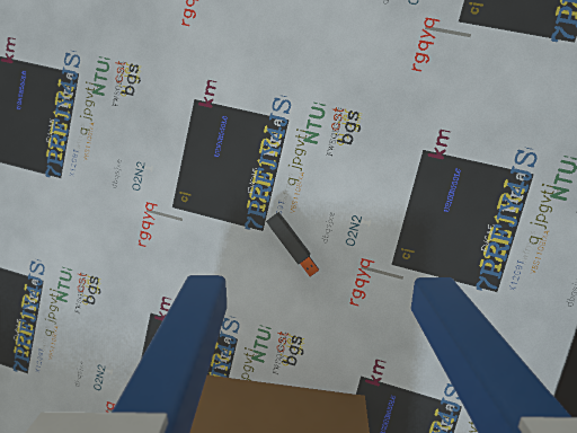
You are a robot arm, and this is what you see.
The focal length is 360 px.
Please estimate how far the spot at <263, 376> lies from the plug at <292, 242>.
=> 10.7 centimeters
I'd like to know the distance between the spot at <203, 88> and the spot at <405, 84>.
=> 14.2 centimeters
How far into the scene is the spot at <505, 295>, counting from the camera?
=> 24.3 centimeters
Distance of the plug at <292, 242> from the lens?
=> 24.9 centimeters
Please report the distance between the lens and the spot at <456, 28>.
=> 23.6 centimeters
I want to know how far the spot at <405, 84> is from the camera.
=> 24.2 centimeters
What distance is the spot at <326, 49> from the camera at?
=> 24.8 centimeters
